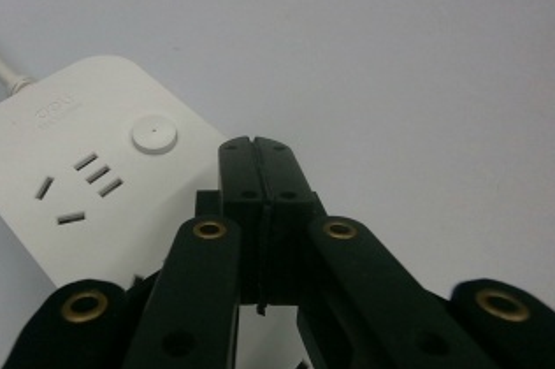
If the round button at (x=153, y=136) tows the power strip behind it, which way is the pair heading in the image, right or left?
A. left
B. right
B
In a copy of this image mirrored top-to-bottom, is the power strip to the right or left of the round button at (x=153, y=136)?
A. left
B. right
A
